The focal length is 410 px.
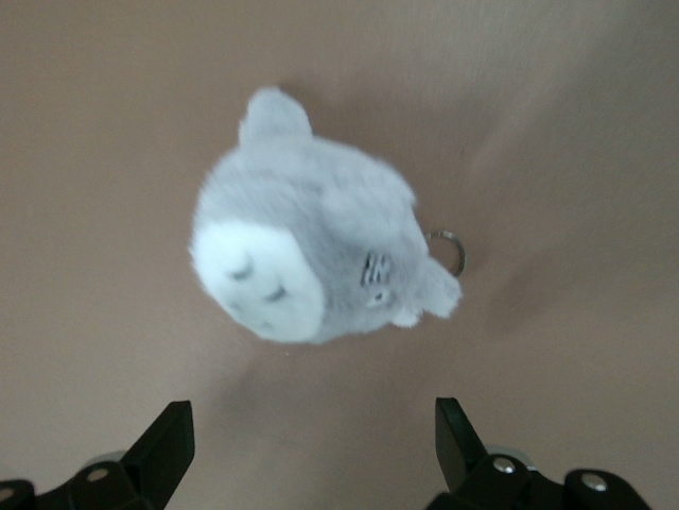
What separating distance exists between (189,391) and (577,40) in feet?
0.86

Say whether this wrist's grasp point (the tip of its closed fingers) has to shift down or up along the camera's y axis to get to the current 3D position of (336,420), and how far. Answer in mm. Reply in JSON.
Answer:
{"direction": "down", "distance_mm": 31}

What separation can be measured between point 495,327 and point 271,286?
115 millimetres

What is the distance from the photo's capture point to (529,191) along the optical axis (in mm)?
180

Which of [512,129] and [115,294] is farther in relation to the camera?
[115,294]

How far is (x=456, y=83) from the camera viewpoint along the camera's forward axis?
175 mm

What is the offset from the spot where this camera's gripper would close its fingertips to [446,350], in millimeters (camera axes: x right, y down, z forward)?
(63, -13, 40)

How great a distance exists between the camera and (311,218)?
0.438 feet

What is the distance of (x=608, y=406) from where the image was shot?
19.4 centimetres

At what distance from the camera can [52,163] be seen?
0.23 meters

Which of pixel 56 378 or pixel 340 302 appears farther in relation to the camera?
pixel 56 378

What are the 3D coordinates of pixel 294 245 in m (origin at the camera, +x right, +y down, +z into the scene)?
(-0.015, -0.003, 0.133)

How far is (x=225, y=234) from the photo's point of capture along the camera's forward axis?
0.450 feet

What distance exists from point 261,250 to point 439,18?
0.12m

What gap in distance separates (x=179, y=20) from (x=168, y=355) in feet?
0.58

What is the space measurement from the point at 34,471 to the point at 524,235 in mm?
358

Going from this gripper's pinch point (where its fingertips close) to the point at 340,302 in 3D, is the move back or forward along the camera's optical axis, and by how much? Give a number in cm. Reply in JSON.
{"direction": "back", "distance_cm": 2.0}

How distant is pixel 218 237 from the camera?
138mm

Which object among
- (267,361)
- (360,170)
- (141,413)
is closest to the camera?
(360,170)

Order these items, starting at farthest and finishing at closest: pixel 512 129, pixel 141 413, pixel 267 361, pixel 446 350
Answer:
pixel 141 413 > pixel 267 361 > pixel 446 350 > pixel 512 129

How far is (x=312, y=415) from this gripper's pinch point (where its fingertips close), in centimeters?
7.3

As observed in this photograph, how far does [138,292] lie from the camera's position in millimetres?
235

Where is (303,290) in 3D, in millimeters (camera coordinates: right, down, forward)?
(-13, 11, 139)

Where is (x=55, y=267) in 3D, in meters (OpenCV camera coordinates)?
(-0.171, 0.006, 0.243)

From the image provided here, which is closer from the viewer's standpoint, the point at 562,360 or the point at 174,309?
the point at 562,360

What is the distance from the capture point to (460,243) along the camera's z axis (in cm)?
19.0

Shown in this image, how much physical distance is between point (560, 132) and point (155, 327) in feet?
0.76
